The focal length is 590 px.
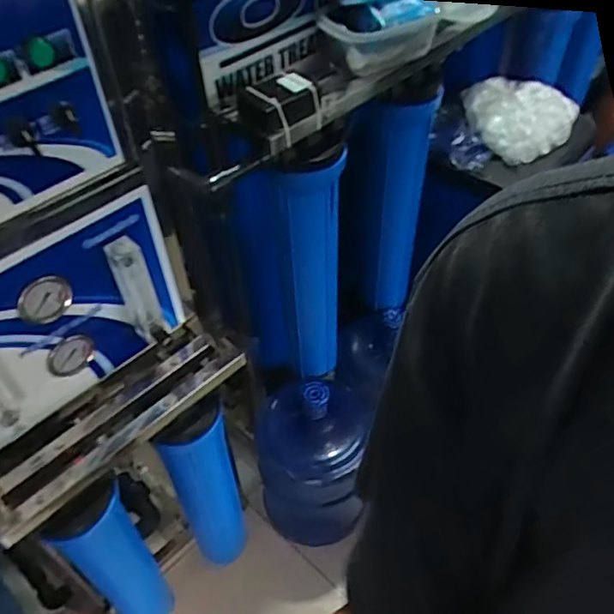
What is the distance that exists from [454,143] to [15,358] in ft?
2.62

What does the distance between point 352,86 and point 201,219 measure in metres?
0.34

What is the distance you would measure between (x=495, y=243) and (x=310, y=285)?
0.81 meters

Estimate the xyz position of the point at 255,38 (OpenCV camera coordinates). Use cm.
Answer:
(-6.6, -34.4, 75.6)

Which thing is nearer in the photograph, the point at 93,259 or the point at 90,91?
the point at 90,91

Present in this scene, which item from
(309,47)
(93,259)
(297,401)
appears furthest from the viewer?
(297,401)

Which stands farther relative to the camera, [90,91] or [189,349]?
[189,349]

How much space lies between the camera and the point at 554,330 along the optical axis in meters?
0.22

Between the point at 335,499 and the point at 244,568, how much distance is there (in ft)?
0.98

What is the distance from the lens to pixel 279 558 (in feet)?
4.52

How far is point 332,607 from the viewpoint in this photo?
1.32 metres

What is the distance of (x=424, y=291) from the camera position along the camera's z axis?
269mm

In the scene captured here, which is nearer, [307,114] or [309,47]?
[307,114]

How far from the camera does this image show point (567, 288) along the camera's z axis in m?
0.22

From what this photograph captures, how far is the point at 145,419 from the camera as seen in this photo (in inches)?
32.71

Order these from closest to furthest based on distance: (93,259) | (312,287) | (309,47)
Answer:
(93,259) → (309,47) → (312,287)

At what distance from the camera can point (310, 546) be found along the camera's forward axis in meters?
1.38

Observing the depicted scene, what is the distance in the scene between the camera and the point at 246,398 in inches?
63.63

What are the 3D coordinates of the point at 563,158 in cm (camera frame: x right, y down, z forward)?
(48.6, -28.1, 111.7)

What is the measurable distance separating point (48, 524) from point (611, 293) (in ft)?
2.50

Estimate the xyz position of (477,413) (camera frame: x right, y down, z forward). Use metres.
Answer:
(0.070, 0.044, 0.245)

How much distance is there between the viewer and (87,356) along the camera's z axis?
2.707 feet

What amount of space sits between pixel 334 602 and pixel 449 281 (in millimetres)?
1272
